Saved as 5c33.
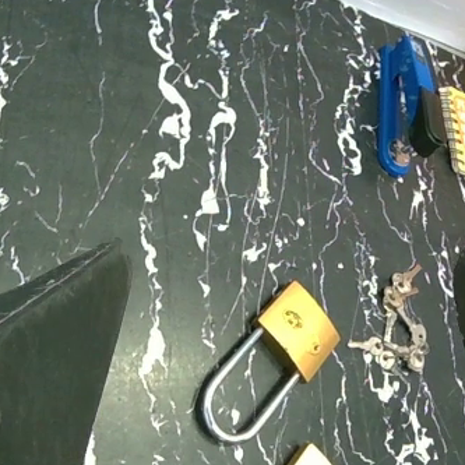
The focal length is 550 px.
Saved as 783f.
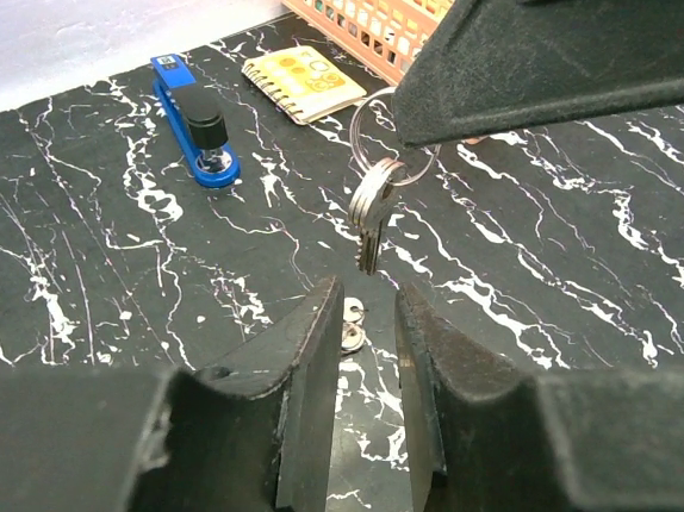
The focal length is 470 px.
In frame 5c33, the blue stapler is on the right.
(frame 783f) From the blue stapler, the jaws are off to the right as seen in the photo.
